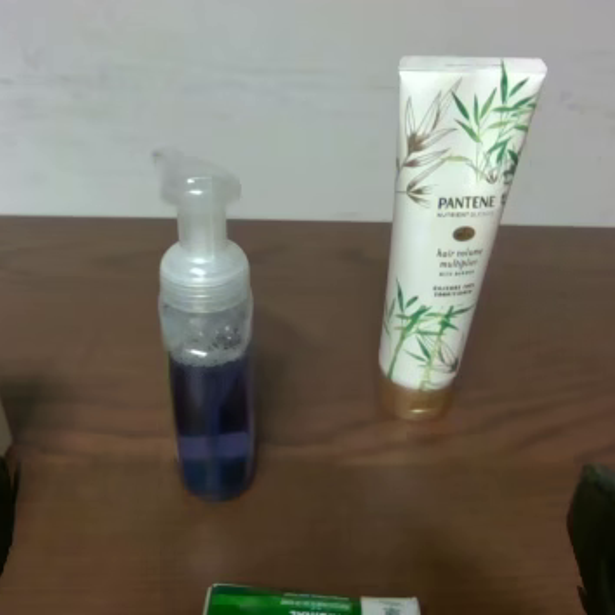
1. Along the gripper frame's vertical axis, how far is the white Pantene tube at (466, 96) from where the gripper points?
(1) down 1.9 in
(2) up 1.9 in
2
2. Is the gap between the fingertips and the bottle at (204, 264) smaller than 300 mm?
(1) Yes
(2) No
1
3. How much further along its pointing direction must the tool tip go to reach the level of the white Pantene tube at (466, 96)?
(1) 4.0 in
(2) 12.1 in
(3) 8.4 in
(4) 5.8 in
3
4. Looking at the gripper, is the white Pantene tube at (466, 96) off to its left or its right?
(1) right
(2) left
1
